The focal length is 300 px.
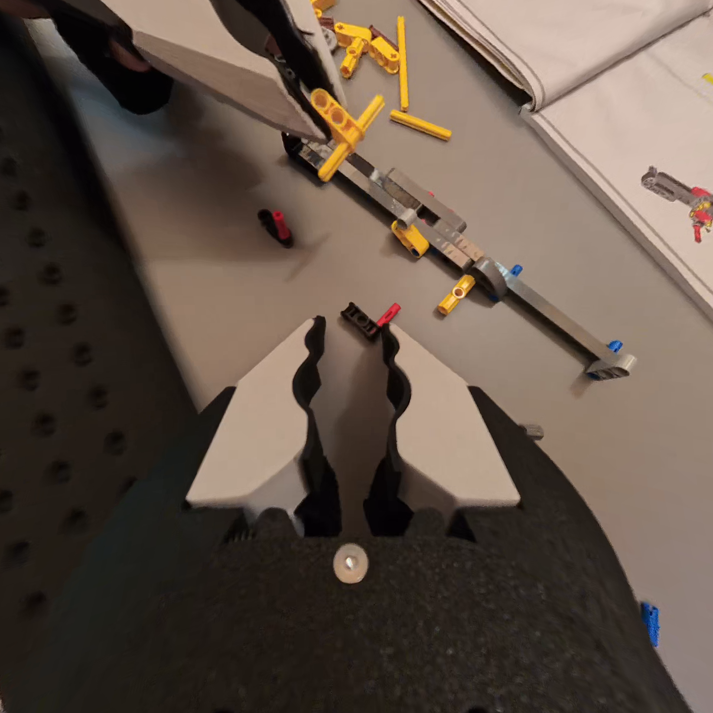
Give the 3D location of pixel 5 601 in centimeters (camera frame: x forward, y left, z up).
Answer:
(11.4, 13.4, -9.3)

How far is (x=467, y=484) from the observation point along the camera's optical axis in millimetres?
66

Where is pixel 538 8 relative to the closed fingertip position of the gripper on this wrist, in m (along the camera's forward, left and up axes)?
(0.039, -0.117, 0.207)

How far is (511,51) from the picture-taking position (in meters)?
0.180

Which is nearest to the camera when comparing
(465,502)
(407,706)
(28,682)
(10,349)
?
(407,706)

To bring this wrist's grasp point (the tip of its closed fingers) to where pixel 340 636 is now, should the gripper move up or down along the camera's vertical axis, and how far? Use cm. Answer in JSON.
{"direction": "down", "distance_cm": 5.4}

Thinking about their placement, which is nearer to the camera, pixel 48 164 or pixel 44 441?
pixel 44 441

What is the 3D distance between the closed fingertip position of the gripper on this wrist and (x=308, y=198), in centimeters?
8.5

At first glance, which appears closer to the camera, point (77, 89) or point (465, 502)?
point (465, 502)

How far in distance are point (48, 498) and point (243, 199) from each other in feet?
0.551

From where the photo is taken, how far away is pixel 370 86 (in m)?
0.190

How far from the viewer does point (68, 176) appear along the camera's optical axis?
6.04 inches

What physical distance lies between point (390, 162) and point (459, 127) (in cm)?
5.1

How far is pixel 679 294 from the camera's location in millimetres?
167

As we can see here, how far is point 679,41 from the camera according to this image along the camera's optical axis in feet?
0.639

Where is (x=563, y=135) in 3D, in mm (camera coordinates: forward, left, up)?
(181, -125, 134)

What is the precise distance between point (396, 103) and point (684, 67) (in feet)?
0.612

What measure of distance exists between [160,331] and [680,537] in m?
0.274

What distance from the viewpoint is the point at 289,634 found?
42 millimetres

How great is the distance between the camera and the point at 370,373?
0.156 m

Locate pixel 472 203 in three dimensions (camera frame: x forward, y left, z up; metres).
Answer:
(0.176, -0.068, 0.090)

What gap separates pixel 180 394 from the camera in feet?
0.461

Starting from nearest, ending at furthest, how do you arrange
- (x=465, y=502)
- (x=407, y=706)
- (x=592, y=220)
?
(x=407, y=706) < (x=465, y=502) < (x=592, y=220)

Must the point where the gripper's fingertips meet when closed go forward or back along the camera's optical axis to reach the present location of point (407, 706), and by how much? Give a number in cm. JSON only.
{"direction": "back", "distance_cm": 11.6}

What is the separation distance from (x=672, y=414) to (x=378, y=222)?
0.186m

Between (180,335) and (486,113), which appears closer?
(180,335)

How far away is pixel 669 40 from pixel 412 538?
338mm
